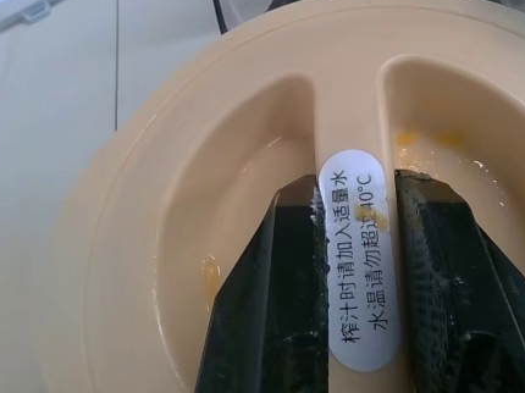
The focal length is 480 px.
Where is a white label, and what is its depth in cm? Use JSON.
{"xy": [352, 180], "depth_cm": 9.3}
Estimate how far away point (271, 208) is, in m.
0.082
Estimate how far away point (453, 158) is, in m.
0.118
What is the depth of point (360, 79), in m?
0.109
